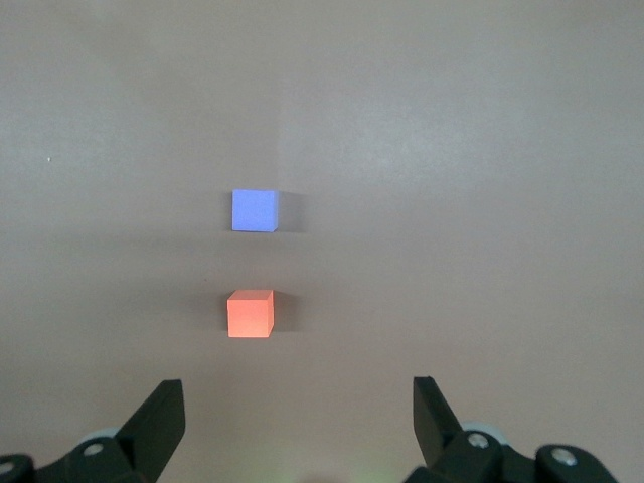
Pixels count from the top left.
Q1. Looking at this photo, what's the depth of the orange block at (249, 306)?
A1. 0.592 m.

Q2. Please check if the orange block at (249, 306)'s width goes beyond 0.087 m. (Y/N)
A2. N.

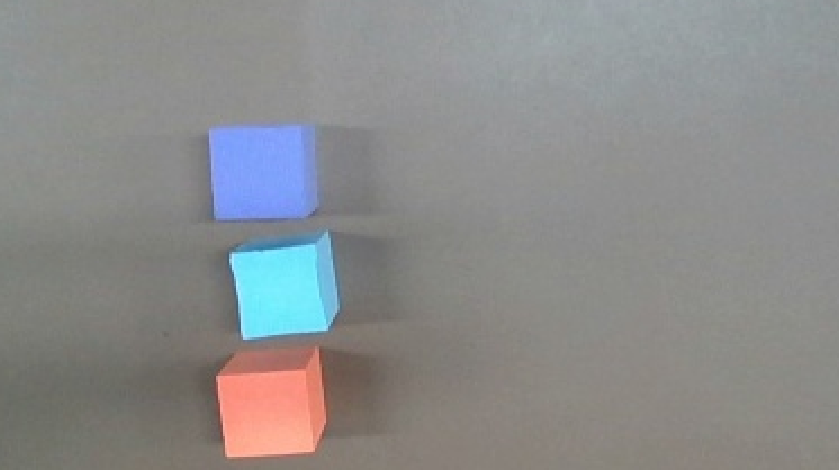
Q3. Looking at this photo, what's the depth of the sky-blue block at (286, 282)?
A3. 0.575 m.

